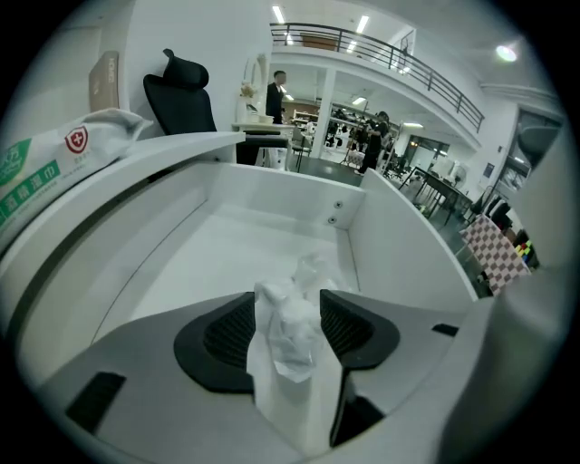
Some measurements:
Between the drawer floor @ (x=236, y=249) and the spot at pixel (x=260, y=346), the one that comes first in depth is the spot at pixel (x=260, y=346).
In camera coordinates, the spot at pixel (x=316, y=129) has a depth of 286.9cm.
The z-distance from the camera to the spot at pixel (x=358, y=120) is 278.2cm.
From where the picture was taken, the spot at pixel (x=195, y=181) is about 20.2cm away.
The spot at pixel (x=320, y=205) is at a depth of 21.6cm.
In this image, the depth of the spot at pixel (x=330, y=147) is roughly 333.1cm.
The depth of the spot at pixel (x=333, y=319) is 7.7cm.
